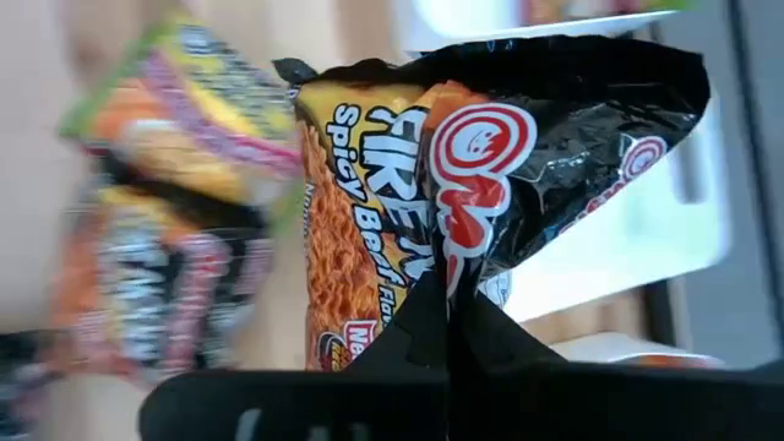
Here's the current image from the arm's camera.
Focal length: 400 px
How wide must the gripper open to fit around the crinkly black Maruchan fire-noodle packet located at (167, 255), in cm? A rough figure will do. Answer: 11
